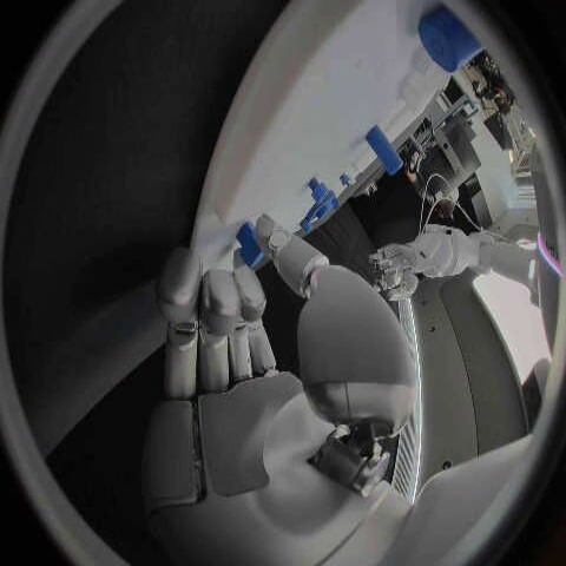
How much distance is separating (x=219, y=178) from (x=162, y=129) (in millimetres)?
30

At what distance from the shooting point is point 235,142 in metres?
0.05

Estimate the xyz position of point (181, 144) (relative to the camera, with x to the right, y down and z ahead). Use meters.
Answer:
(-0.037, -0.041, 0.044)

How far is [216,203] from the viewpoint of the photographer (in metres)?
0.07

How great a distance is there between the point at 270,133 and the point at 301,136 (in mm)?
19

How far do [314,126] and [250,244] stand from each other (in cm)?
7.3

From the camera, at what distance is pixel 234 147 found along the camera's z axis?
0.05 m

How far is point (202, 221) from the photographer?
7.7cm

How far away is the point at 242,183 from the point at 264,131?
19mm

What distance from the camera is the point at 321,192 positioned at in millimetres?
102

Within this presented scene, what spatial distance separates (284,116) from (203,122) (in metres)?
0.03

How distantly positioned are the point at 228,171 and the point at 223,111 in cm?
2.0

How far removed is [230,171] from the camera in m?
0.06

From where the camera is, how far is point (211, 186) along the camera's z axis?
0.210 ft

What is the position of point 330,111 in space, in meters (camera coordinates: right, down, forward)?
(0.023, -0.060, 0.052)

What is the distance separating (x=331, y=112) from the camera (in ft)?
0.17

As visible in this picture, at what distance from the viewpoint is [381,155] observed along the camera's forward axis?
99mm

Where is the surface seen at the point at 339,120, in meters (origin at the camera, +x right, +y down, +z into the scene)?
(0.031, -0.066, 0.061)
